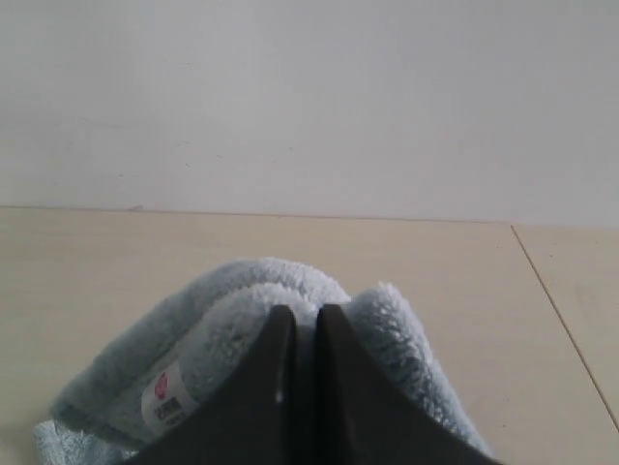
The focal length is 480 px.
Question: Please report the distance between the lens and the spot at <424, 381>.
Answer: Roughly 110 millimeters.

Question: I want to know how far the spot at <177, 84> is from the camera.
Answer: Roughly 587 millimeters.

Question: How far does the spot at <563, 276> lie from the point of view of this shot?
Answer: Roughly 669 millimeters.

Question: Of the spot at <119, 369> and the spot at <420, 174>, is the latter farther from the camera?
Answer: Yep.

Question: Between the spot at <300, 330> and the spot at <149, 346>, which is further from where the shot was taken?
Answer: The spot at <149, 346>.

